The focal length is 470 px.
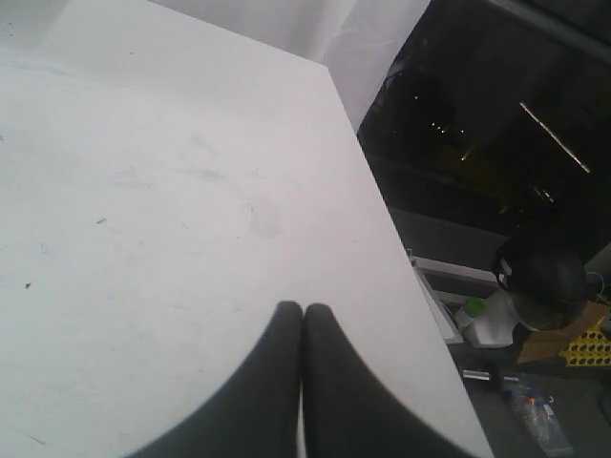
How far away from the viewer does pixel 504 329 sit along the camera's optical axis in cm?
135.7

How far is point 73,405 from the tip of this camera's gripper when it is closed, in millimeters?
179

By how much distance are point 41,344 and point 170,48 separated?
16.02 inches

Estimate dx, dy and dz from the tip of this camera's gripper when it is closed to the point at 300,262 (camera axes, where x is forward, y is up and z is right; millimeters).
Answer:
(255, -10, -3)

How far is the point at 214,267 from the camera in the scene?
0.34 m

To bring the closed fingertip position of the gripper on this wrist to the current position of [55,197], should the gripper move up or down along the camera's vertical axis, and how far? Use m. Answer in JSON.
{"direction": "up", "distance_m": 0.041}

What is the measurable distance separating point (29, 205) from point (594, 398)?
1.97 metres

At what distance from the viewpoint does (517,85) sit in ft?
6.04

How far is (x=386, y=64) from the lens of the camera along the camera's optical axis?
842 millimetres

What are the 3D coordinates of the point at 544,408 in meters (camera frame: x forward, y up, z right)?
(1.563, -0.654, 0.791)

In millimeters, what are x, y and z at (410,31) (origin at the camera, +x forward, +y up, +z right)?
(805, 305, 181)

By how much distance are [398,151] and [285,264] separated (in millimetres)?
1701

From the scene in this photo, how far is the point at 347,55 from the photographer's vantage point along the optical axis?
0.81 meters

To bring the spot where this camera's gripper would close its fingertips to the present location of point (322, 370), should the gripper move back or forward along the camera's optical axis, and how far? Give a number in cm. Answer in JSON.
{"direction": "back", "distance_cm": 3.7}

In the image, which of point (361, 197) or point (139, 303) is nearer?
point (139, 303)

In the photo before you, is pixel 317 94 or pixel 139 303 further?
pixel 317 94

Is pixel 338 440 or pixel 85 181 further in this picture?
pixel 85 181

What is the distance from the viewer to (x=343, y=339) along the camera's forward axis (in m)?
0.10

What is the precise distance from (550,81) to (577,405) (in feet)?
3.93

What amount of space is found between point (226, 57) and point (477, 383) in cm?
138.1

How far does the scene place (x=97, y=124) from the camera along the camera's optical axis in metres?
0.40

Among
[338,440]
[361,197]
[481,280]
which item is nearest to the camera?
[338,440]

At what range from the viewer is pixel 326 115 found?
1.967 ft

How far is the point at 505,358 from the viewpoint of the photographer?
4.868 ft

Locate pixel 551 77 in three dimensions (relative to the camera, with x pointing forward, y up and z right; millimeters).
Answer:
(1837, 513, 955)

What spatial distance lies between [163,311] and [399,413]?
253mm

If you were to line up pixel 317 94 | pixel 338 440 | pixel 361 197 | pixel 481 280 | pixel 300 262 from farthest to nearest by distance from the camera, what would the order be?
1. pixel 481 280
2. pixel 317 94
3. pixel 361 197
4. pixel 300 262
5. pixel 338 440
